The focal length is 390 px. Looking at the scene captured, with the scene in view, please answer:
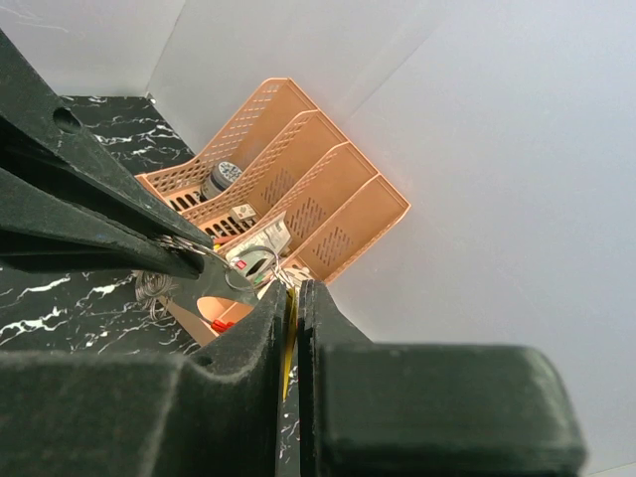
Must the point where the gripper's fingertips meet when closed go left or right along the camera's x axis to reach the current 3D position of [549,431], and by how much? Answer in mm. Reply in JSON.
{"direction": "right", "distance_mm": 26}

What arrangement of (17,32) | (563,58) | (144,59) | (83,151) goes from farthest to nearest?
(144,59) > (17,32) > (563,58) > (83,151)

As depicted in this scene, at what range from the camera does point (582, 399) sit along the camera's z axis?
68.0 centimetres

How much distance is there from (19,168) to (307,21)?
2.233ft

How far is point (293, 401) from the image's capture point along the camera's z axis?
62.4cm

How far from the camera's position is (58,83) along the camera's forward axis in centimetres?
70.6

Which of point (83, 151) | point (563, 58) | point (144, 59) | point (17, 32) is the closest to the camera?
point (83, 151)

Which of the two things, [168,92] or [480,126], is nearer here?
[480,126]

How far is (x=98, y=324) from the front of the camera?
0.502 m

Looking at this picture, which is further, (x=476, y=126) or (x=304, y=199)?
(x=304, y=199)

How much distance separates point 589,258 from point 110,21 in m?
0.919

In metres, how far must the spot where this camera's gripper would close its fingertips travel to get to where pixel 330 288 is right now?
0.697

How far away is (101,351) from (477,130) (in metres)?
0.640

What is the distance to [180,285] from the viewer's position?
187 mm

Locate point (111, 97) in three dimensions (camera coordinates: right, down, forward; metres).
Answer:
(-0.425, -0.296, 0.795)

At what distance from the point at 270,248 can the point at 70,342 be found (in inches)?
14.87

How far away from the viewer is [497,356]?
0.034 metres

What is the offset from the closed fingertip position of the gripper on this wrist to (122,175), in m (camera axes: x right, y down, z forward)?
(-0.070, -0.043, 0.004)

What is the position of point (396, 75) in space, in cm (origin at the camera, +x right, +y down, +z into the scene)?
(13.3, -28.7, 66.8)

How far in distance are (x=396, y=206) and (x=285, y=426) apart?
1.340ft

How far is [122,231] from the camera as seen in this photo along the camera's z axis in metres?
0.154

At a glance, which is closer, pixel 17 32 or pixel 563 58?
pixel 563 58

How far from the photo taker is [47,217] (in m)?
0.132

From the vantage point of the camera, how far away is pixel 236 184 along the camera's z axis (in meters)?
0.688

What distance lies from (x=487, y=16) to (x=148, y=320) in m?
0.675

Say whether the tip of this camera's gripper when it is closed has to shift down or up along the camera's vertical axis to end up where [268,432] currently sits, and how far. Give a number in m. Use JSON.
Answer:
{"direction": "down", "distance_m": 0.020}

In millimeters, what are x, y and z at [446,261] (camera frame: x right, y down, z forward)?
(236, 36, 721)
